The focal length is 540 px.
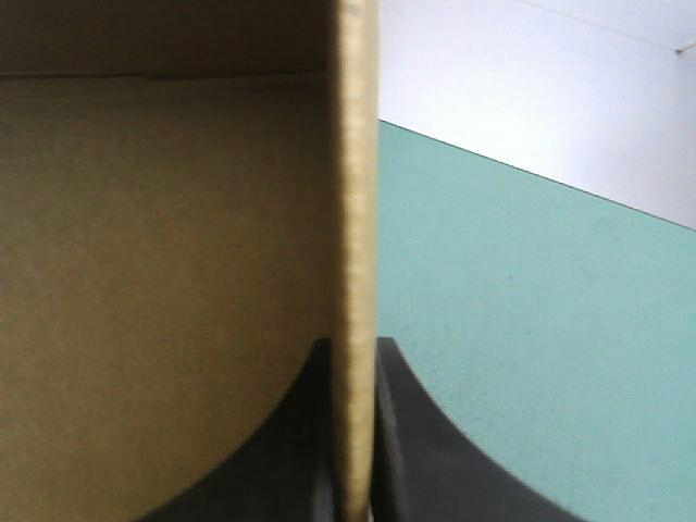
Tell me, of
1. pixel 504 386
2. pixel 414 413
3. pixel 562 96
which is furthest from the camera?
pixel 562 96

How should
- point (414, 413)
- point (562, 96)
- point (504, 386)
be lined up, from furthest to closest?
point (562, 96)
point (504, 386)
point (414, 413)

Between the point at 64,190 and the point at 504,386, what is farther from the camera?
the point at 504,386

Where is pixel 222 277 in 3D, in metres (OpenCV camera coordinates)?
(-0.042, 0.014, 0.180)

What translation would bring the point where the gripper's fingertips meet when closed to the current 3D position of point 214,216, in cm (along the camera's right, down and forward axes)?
(-4.6, -3.8, 5.8)

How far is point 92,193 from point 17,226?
2.9 cm

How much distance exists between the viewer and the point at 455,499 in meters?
0.064

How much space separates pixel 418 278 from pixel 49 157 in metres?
0.373

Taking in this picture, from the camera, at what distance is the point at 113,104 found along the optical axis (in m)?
0.182

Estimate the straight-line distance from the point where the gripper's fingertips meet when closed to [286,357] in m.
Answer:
0.061

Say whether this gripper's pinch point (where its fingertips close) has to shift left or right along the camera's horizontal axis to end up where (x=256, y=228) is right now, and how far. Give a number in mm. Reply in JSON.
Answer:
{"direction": "left", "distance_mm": 32}

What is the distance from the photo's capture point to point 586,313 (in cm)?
51.4

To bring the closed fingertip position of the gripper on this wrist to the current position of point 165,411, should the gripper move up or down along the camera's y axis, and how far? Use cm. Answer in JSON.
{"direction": "down", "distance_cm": 2.7}

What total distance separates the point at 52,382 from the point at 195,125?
100 millimetres

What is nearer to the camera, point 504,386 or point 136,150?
point 136,150

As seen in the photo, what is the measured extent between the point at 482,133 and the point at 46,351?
80.4cm

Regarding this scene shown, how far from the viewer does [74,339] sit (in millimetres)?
183

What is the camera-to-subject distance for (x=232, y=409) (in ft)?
0.590

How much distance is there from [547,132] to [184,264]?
2.790 ft

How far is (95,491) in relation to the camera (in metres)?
0.184

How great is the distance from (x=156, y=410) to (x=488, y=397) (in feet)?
1.115

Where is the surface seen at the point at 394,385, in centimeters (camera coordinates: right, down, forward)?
(0.8, 2.7, 9.6)

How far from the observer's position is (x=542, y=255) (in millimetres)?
545

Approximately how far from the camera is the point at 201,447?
0.594ft

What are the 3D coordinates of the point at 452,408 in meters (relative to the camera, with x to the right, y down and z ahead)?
(0.088, 0.143, 0.448)

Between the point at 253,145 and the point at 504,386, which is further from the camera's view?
the point at 504,386

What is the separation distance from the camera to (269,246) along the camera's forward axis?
0.587 ft
